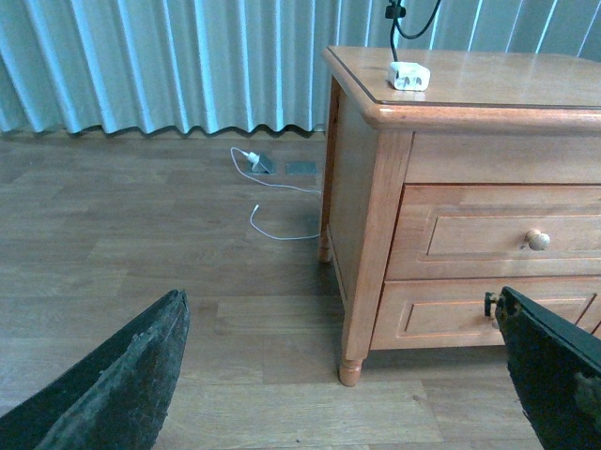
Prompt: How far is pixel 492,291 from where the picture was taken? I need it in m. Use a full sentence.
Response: Along the camera's viewing axis, pixel 492,291 is 0.540m out.

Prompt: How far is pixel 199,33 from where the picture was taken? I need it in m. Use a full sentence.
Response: Along the camera's viewing axis, pixel 199,33 is 1.425m out.

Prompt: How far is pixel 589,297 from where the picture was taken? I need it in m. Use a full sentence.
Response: Along the camera's viewing axis, pixel 589,297 is 0.563m out.

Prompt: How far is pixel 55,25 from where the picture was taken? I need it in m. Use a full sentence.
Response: Along the camera's viewing axis, pixel 55,25 is 1.417m out.

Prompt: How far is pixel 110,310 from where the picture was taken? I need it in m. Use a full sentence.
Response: Along the camera's viewing axis, pixel 110,310 is 0.819m out.

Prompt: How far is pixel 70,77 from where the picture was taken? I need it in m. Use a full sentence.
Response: Along the camera's viewing axis, pixel 70,77 is 1.531m out.

